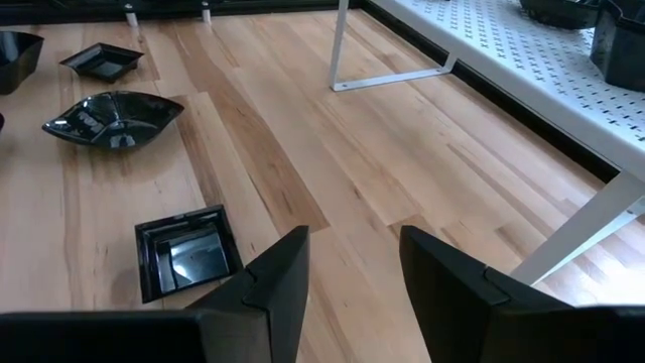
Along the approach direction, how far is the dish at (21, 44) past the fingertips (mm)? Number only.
282
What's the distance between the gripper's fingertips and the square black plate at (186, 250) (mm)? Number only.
171
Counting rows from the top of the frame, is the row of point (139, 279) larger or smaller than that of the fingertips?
larger
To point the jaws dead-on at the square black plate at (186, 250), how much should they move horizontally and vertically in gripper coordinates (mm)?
left 113 / down 73
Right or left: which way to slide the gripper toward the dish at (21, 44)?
left
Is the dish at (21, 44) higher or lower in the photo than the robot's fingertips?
higher
